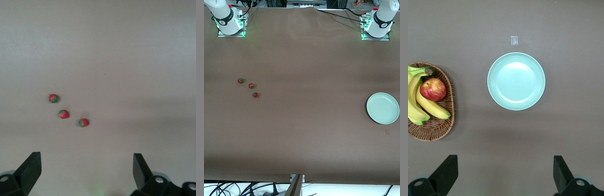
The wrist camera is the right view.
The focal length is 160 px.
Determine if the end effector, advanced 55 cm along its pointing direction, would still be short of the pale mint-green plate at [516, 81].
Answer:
No.
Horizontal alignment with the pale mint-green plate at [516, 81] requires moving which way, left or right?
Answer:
Right.
